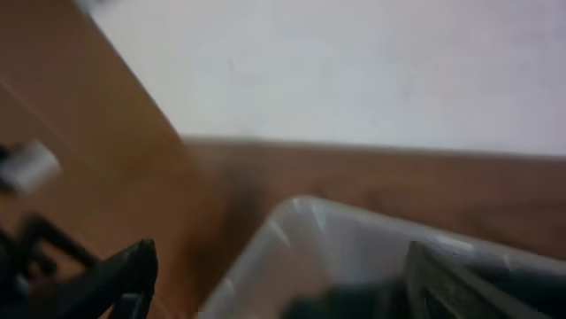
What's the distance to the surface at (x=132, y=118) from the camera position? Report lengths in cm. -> about 72 cm
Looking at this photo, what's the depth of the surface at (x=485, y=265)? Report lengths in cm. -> about 15 cm
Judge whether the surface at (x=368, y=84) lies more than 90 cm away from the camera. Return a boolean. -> false
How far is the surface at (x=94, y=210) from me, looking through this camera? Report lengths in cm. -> about 67 cm
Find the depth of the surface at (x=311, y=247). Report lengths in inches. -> about 10 in
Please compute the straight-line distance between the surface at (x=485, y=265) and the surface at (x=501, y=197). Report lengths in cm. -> about 21 cm
